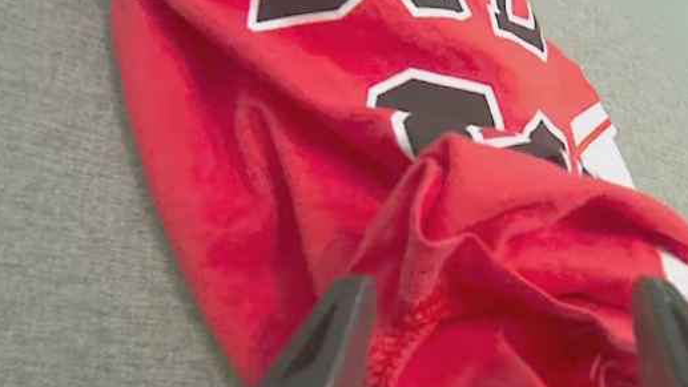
Is the surface at column 163, row 302 farther from the camera than the surface at column 491, row 309, or is it the other way around? Answer in JSON. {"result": "surface at column 163, row 302"}
how far away is the surface at column 616, row 386 from the camera in this shot
(in m) Answer in JSON. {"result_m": 0.122}
Could you tell me how far apart the surface at column 148, row 182 and the surface at column 212, row 291 really are, in m? Answer in JSON. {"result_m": 0.030}
What's the depth of the surface at column 148, row 182 in this frame, in m? Answer in JSON. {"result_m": 0.164}
Along the viewing direction, how far away is the surface at column 212, row 291, in m? Answer in JSON. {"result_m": 0.155}
Need depth of the surface at column 258, row 213 from the camera. (in m) Answer in JSON. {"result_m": 0.163}
